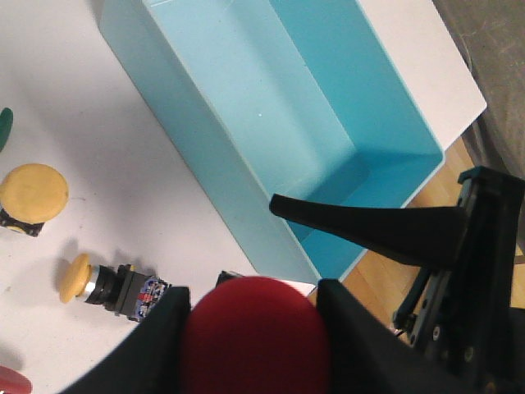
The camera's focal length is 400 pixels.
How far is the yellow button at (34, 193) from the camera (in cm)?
25.3
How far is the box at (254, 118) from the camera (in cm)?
43.7
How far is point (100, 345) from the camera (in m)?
0.329
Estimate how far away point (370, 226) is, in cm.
17.4
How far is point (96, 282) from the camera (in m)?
0.306
